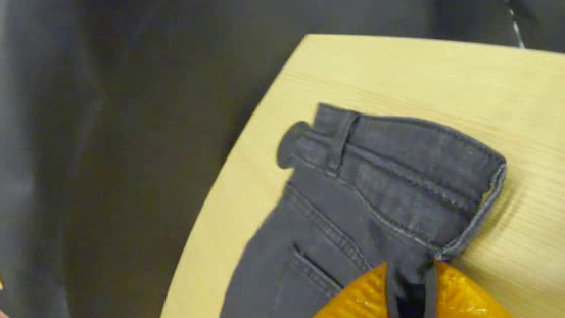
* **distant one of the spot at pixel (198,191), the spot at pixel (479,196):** The spot at pixel (198,191)
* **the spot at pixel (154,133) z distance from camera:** 45 centimetres
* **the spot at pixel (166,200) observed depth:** 50 centimetres
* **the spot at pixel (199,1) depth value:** 40 centimetres
